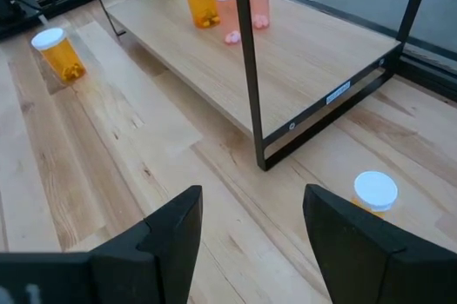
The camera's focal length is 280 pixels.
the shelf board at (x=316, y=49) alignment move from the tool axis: right by 8.7 centimetres / up by 5.0 centimetres
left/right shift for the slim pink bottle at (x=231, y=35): left by 0.8 centimetres
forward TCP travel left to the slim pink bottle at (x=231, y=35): 27.4 centimetres
